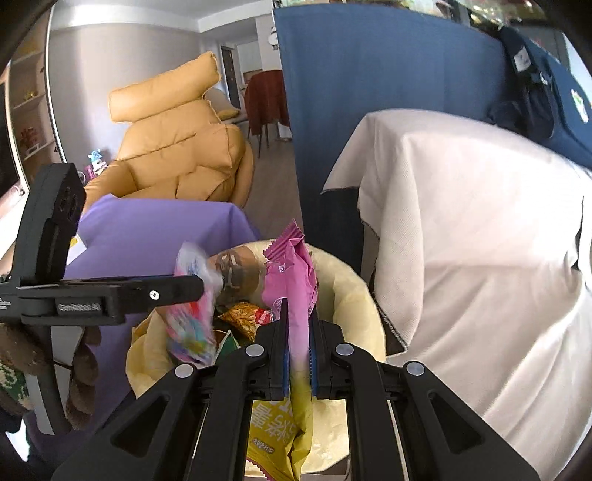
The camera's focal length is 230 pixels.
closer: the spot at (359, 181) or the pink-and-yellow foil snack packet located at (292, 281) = The pink-and-yellow foil snack packet located at (292, 281).
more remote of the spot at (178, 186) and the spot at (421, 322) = The spot at (178, 186).
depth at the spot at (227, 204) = 43.1 cm.
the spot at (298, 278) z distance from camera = 11.7 cm.
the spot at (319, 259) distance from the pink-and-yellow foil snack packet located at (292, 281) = 12.1 cm.
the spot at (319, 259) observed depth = 23.4 cm.
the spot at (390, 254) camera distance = 25.9 cm.
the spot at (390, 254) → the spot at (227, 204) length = 31.6 cm.
